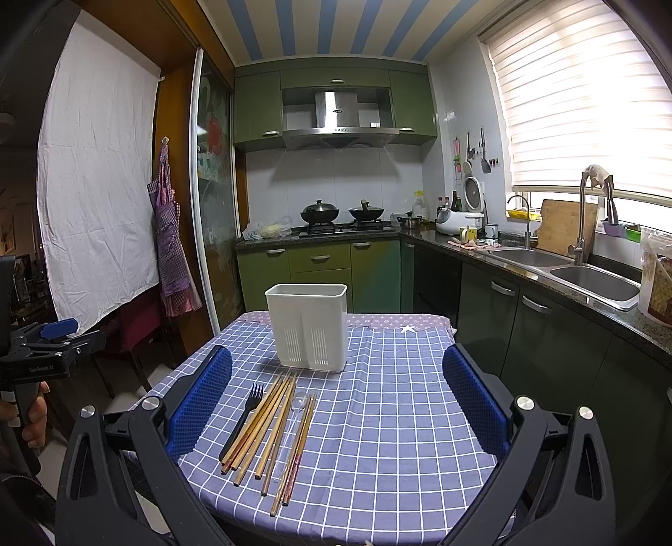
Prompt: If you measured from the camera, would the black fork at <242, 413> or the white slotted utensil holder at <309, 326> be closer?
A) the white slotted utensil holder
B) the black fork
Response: B)

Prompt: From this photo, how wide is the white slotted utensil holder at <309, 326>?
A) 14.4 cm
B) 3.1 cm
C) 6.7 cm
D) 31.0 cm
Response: A)

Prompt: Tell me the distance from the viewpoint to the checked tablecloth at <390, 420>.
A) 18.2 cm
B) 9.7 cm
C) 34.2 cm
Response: C)

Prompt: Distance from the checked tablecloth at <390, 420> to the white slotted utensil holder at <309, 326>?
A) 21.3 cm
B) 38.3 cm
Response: A)

